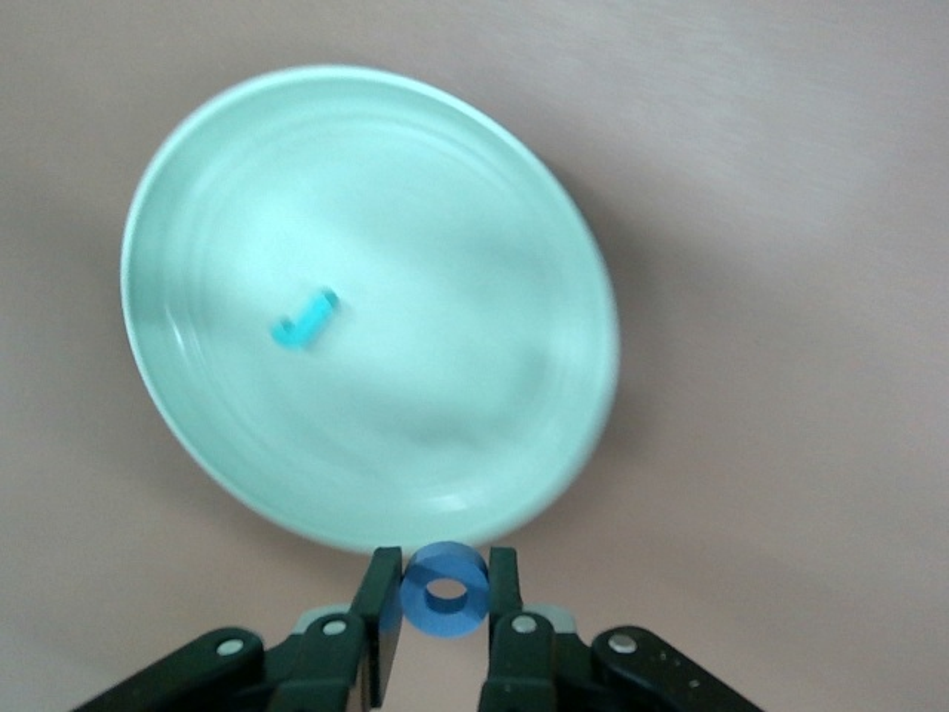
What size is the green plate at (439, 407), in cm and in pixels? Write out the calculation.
Actual size ≈ 19.7 cm
Edges: (123, 308), (614, 308)
Size in pixels = 614 − 123 = 491 px
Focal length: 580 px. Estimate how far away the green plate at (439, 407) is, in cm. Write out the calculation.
Depth = focal length × actual size ÷ size in pixels = 580 × 19.7 ÷ 491 = 23.3 cm
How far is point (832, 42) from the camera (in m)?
0.188
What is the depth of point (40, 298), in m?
0.270
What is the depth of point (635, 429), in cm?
25.0
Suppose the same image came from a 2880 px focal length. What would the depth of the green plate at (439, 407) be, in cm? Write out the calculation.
Depth = focal length × actual size ÷ size in pixels = 2880 × 19.7 ÷ 491 = 115.6 cm
